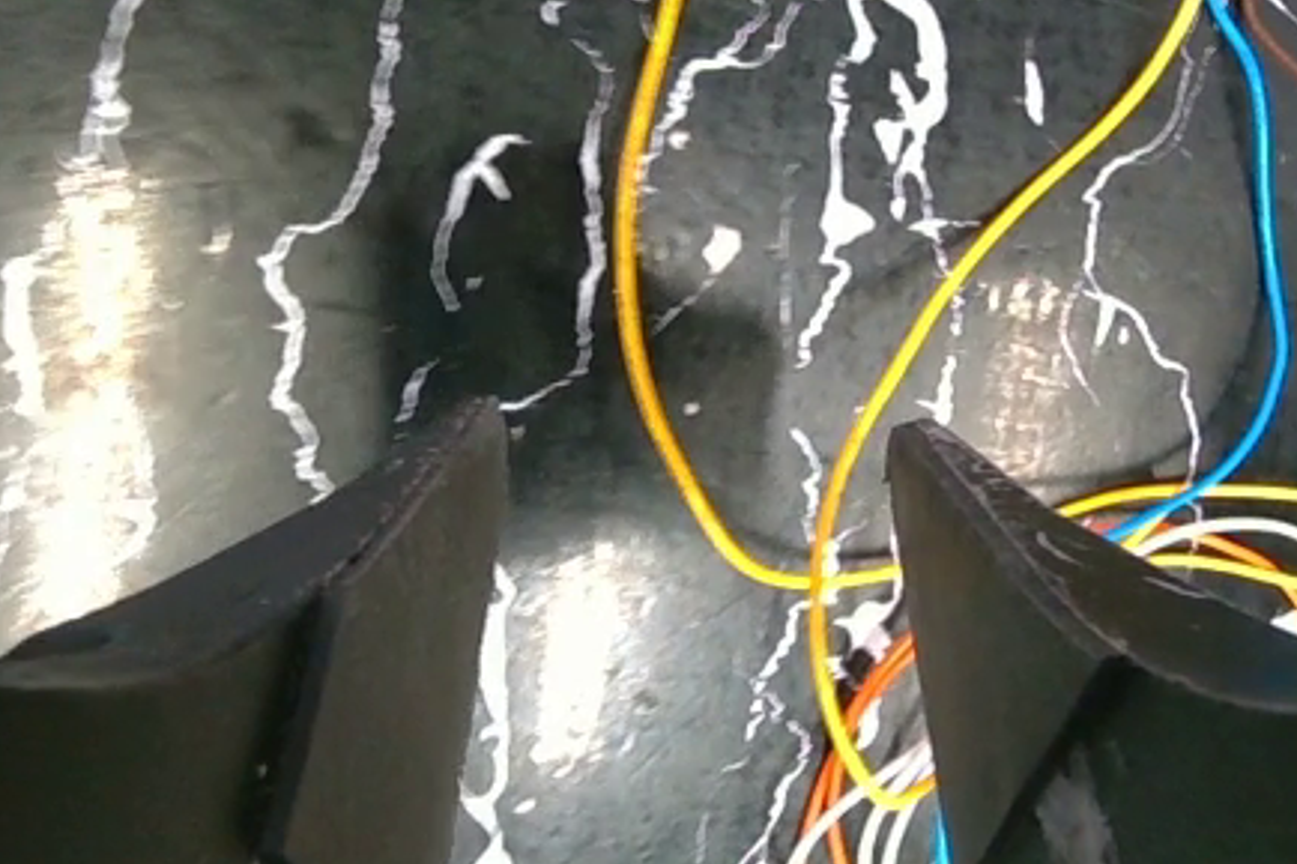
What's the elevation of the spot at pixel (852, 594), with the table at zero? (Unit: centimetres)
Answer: 0.0
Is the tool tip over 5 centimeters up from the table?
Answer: No
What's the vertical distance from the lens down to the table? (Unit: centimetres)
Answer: 17.9
